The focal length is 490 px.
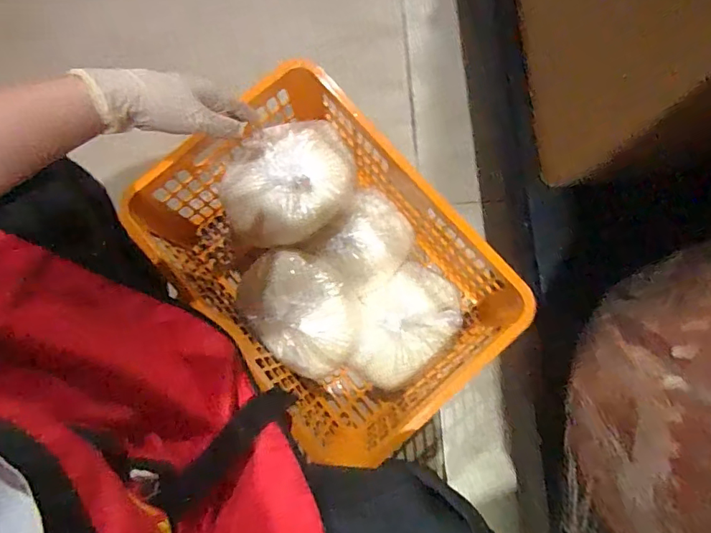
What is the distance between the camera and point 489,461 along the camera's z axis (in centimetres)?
73.8

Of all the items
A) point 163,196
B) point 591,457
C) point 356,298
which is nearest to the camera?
point 591,457

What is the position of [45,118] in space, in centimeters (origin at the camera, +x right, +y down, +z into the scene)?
(-24.3, -11.6, 38.4)

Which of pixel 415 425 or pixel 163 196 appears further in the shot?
pixel 163 196

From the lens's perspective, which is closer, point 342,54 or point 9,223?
point 9,223

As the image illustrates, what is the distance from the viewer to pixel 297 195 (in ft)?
2.204

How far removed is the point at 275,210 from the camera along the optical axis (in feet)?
2.214

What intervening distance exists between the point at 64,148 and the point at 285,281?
336mm

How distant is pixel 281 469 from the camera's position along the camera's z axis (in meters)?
0.454

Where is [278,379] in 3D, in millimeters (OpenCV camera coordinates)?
(-101, 149, 652)

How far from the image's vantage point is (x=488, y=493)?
0.738 metres

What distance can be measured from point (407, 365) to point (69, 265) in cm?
45.8

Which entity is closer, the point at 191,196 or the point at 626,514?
the point at 626,514

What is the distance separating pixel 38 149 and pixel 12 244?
81 millimetres

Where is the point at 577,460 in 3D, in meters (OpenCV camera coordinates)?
(0.234, 0.203, 0.514)

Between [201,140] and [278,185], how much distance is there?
11.3 centimetres

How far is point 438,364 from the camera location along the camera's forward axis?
0.709 metres

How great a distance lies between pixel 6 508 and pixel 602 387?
1.536ft

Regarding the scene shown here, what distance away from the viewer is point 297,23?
98.3 cm

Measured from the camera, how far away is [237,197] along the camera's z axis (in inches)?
27.03

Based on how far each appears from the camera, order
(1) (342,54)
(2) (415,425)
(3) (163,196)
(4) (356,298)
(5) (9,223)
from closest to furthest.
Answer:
(5) (9,223) → (2) (415,425) → (3) (163,196) → (4) (356,298) → (1) (342,54)

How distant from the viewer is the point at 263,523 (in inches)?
16.20

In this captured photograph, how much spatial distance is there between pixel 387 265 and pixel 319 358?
0.553ft
